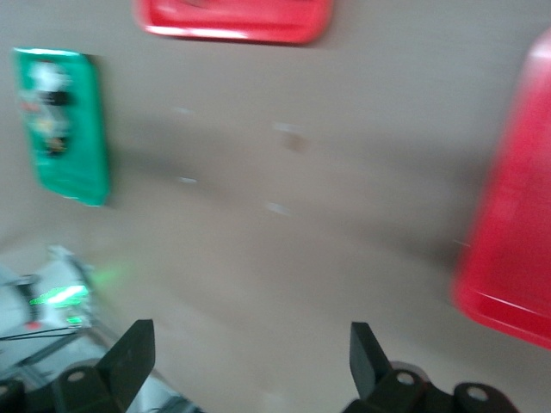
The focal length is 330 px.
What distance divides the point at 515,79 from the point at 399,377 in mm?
368

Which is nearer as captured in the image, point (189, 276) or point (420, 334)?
point (420, 334)

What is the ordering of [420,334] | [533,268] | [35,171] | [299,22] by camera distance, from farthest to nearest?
[35,171], [420,334], [299,22], [533,268]

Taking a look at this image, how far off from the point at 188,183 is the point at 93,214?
36.6 centimetres

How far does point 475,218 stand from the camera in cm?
39.8

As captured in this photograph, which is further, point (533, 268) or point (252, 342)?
point (252, 342)

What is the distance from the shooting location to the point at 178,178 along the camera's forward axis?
0.643m

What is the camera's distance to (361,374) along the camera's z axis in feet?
0.421

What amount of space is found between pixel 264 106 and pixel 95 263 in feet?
2.269

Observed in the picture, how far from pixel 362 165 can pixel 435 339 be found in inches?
10.52

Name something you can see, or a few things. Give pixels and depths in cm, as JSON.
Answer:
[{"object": "tray", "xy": [516, 232], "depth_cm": 38.0}]

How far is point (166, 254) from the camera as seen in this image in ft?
2.392

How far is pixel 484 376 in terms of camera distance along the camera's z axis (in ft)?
1.469

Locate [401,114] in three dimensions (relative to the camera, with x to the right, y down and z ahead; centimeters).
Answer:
(15.3, -11.5, 41.0)

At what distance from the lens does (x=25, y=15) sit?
747mm

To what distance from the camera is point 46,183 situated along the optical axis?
85.9 cm

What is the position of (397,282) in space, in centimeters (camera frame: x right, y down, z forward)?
(17.1, 10.7, 47.5)

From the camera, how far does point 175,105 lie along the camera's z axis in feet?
1.952
